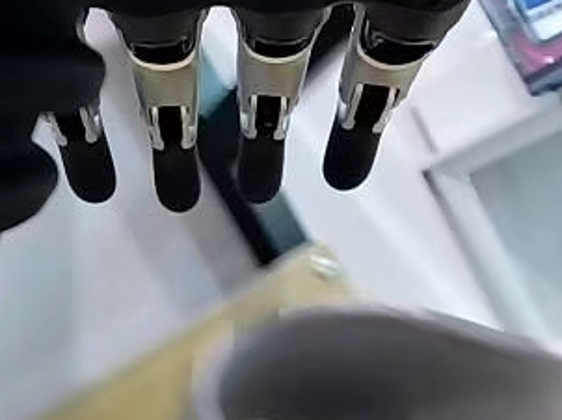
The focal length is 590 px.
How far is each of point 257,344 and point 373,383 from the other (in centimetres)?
6.5

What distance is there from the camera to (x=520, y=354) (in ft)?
0.339

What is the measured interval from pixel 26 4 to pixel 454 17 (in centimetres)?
7.6

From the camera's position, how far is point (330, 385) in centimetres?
10.3

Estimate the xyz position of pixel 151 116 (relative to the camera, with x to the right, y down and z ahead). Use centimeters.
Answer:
(-3.4, -2.4, 15.5)

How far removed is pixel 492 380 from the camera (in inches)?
4.10

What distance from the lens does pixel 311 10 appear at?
0.096 metres

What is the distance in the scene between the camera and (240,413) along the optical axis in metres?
0.095

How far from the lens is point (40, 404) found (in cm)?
21.4

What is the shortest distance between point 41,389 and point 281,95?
149mm

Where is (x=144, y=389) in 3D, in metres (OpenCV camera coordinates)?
(-0.043, 0.056, 0.176)

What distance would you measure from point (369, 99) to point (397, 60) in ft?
0.073

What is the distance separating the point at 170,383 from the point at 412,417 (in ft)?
0.246

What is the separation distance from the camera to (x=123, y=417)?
170 millimetres

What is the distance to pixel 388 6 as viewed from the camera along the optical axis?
0.314ft

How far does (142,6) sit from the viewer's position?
0.087m

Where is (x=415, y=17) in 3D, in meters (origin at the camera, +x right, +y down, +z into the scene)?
(0.021, -0.030, 0.100)

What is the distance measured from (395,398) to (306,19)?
3.66 inches
